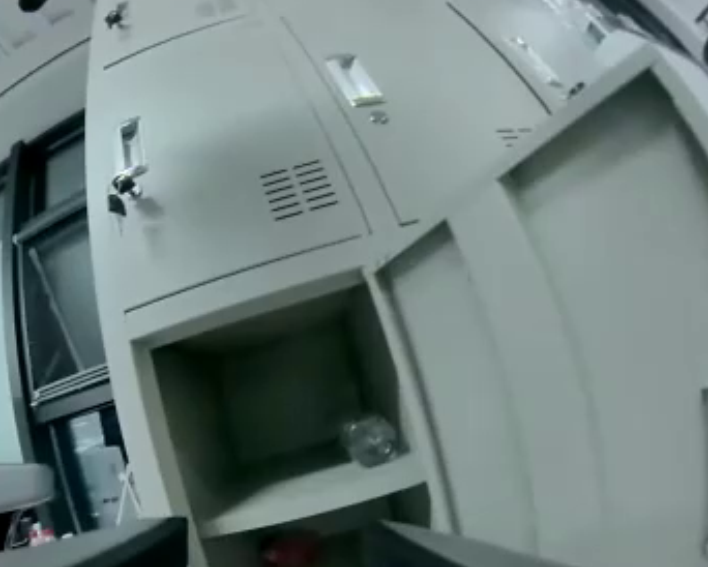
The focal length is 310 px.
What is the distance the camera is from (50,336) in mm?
973

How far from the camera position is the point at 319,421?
0.62 meters

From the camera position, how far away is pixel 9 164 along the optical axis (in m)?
1.09

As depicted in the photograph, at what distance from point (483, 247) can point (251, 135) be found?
280 millimetres

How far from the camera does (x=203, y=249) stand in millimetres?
292

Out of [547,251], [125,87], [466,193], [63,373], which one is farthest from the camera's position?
[63,373]

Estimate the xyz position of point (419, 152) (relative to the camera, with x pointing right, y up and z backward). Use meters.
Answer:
(0.075, 0.148, -0.363)

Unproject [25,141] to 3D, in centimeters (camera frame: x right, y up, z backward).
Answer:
(-176.8, 98.6, -118.8)

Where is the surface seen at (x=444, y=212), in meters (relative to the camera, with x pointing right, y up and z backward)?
(0.064, 0.051, -0.233)

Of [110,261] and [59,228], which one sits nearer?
[110,261]

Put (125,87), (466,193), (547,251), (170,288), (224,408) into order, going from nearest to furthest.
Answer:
(547,251), (466,193), (170,288), (125,87), (224,408)

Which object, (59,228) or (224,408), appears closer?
(224,408)

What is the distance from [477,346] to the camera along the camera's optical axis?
0.759 feet

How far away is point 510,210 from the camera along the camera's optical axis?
7.71 inches

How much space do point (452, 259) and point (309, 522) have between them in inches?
24.42

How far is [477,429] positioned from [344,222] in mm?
221

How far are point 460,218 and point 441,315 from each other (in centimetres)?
7.8

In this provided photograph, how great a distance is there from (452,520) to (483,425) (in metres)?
0.10

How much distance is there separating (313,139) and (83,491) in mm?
1560

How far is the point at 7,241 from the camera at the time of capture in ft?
3.05

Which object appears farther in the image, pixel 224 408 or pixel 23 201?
pixel 23 201

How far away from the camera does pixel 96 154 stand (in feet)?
1.07

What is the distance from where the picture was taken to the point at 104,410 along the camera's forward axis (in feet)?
3.14
